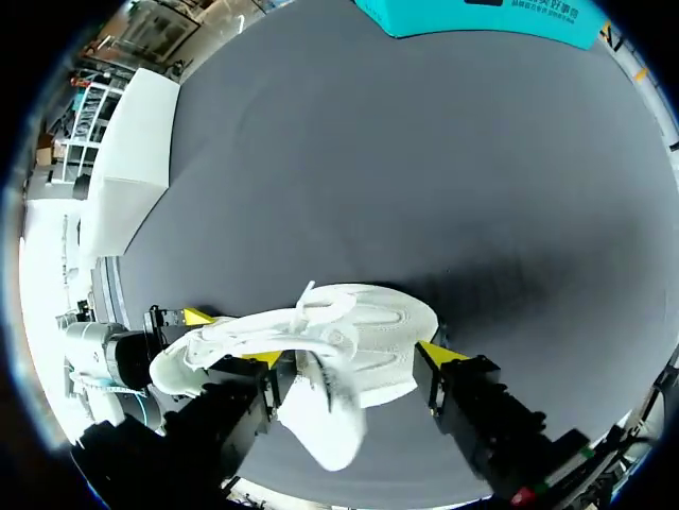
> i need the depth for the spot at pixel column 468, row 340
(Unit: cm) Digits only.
16.9
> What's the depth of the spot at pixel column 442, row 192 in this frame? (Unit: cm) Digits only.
16.7
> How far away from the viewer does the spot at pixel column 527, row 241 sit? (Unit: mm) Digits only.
149
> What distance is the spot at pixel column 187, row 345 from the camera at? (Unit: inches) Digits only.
6.7
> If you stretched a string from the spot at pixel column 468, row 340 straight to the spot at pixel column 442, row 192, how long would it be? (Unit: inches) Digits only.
5.1
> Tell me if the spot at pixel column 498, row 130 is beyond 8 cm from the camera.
yes
